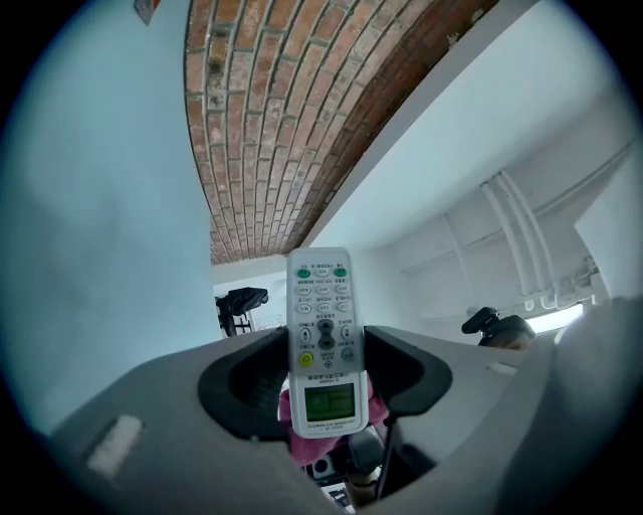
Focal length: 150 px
Operator: Camera-to-point (376, 146) range?
Robot: About 53.2 centimeters.
Operator: Depth of point (256, 249) from the viewer?
Robot: About 132.4 centimeters.
Operator: Identify the one closer to the camera: point (439, 310) or point (289, 341).
Robot: Point (289, 341).
